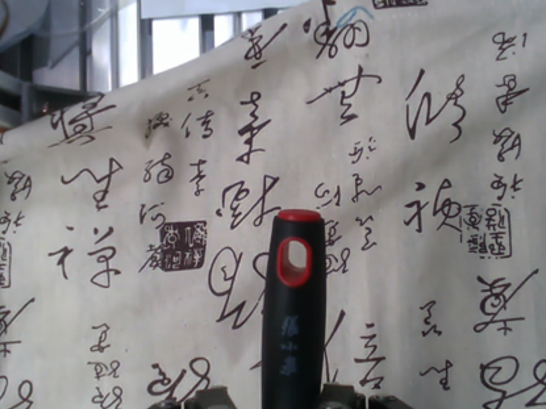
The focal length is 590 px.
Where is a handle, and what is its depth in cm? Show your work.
Location: (295, 296)
Endpoints: (263, 311), (324, 314)
Apparent span = sqrt((324 - 263)**2 + (314 - 311)**2) = 61 px
True span ~ 2.4 cm
Depth = focal length * true span / apparent span = 590 * 2.4 / 61 = 23.2 cm
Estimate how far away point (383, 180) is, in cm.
35.0
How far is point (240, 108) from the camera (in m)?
0.37
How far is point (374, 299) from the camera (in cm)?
35.4
